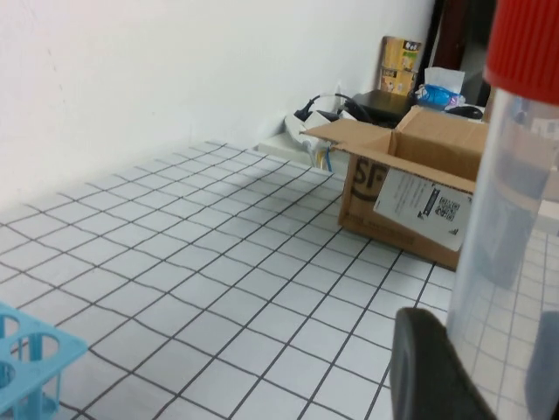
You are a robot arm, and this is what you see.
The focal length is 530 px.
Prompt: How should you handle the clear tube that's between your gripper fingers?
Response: Hold it upright with a gentle, steady grip so it doesn't slip or get squeezed out of shape.

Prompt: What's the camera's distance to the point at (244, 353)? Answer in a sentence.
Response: That's 39.1cm.

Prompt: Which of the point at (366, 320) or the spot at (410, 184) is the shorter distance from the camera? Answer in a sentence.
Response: I'd say the point at (366, 320).

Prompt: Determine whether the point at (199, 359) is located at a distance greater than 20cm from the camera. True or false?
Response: True.

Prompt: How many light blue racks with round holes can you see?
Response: Just one.

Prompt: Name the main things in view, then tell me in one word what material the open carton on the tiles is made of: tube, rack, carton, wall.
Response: Cardboard

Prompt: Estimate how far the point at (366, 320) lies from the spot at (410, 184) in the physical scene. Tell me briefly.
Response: About 15.3cm, straight-line.

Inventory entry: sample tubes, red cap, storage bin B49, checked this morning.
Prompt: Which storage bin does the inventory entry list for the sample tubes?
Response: The entry lists storage bin B49 for the sample tubes.

